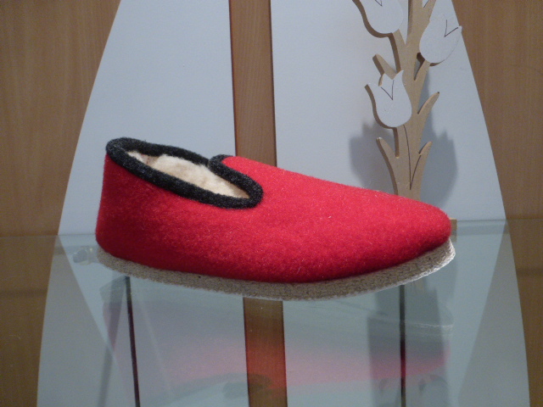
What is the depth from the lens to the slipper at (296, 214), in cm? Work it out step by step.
Opposite edges: (99, 196), (454, 257)
Real size across the line of sight ≈ 25.7 cm
Size in pixels = sqrt((454 - 99)^2 + (257 - 196)^2) = 360 px
Focal length ≈ 380 px
Distance from the camera = focal length * real size / size in pixels = 380 * 25.7 / 360 = 27.1 cm
